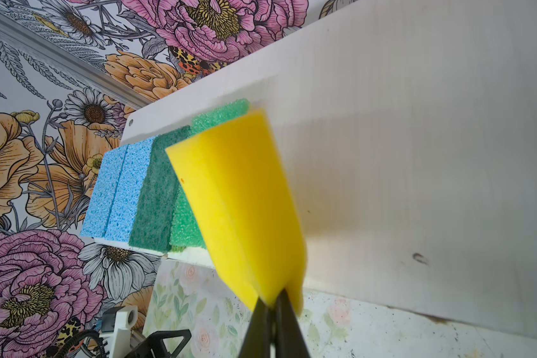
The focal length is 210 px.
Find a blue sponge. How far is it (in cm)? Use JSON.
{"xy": [100, 204], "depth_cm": 29.5}
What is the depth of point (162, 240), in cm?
19.4
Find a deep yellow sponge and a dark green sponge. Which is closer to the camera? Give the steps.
Deep yellow sponge: at (215, 152), depth ≈ 7.5 cm
Dark green sponge: at (149, 236), depth ≈ 20.6 cm
Depths: 7.5 < 20.6
Closer to the camera: deep yellow sponge
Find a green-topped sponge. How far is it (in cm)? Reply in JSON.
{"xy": [185, 236], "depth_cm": 17.7}
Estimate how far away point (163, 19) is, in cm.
42.8
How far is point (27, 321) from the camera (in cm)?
54.2
